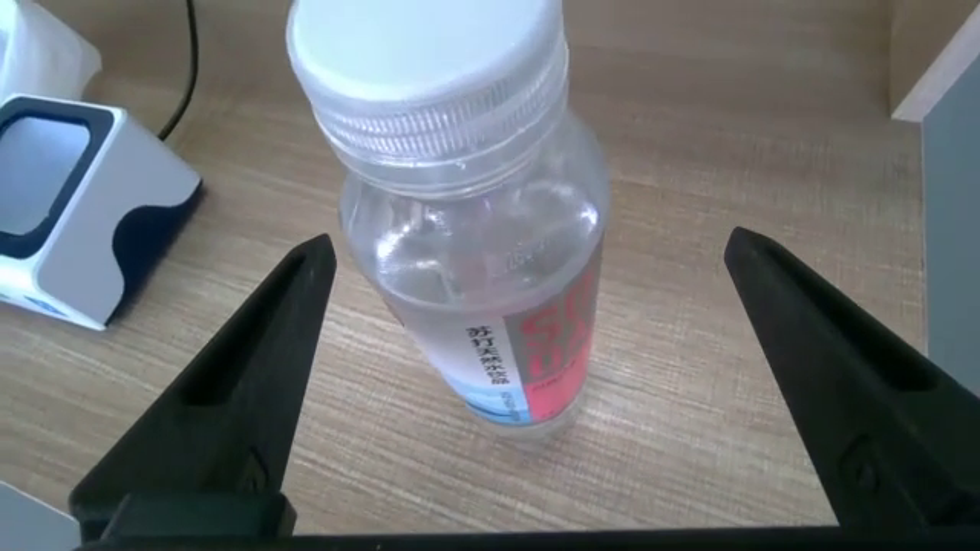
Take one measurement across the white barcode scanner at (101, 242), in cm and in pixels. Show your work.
Actual span ~ 12.3 cm
Edge pixels: (101, 106), (101, 328)
Span in pixels = 328 - 106 = 222 px
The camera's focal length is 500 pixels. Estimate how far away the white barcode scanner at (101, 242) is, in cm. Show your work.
Depth = focal length * actual span / span in pixels = 500 * 12.3 / 222 = 27.7 cm
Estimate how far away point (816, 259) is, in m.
0.258
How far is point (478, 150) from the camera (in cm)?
6.8
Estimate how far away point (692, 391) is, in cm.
23.6
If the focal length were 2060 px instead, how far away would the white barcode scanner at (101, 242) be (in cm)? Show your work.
Depth = focal length * actual span / span in pixels = 2060 * 12.3 / 222 = 114.1 cm
